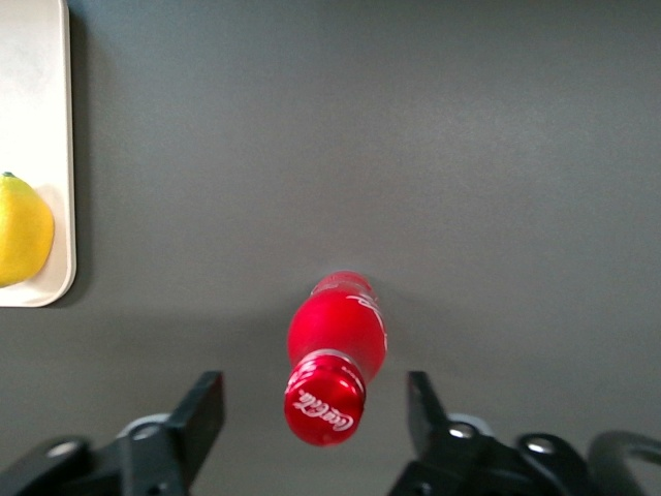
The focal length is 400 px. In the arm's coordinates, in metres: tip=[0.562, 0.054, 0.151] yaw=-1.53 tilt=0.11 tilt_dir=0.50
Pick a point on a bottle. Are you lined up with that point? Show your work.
Bottle: at (336, 352)
Going straight down, the gripper lands at: (310, 385)
Offset right in the picture ≈ 0.012 m
Offset up in the picture ≈ 0.017 m
Picture right, in the arm's axes = (cos(yaw), sin(yaw)) = (cos(-1.53), sin(-1.53)) = (0.041, -0.999)
Picture up, in the arm's axes = (-sin(yaw), cos(yaw)) = (0.999, 0.041)
Move = offset right × picture right + offset up × picture up = 0.012 × (0.041, -0.999) + 0.017 × (0.999, 0.041) = (0.017, -0.011) m
New position = tip + move = (0.562, 0.054) + (0.017, -0.011) = (0.579, 0.043) m
Length of the move = √(0.017² + (-0.011)²) = 0.02025 m
Lined up (within 0.02 m)? 0.02025 ≥ 0.02, so no
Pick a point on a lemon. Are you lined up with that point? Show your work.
Lemon: at (21, 229)
Going straight down, the gripper lands at: (310, 385)
Offset right in the picture ≈ -0.220 m
Offset up in the picture ≈ 0.068 m
Picture right, in the arm's axes = (cos(yaw), sin(yaw)) = (cos(-1.53), sin(-1.53)) = (0.041, -0.999)
Picture up, in the arm's axes = (-sin(yaw), cos(yaw)) = (0.999, 0.041)
Move = offset right × picture right + offset up × picture up = -0.220 × (0.041, -0.999) + 0.068 × (0.999, 0.041) = (0.059, 0.223) m
New position = tip + move = (0.562, 0.054) + (0.059, 0.223) = (0.621, 0.277) m
Length of the move = √(0.059² + 0.223²) = 0.231 m
Lined up (within 0.02 m)? 0.231 ≥ 0.02, so no
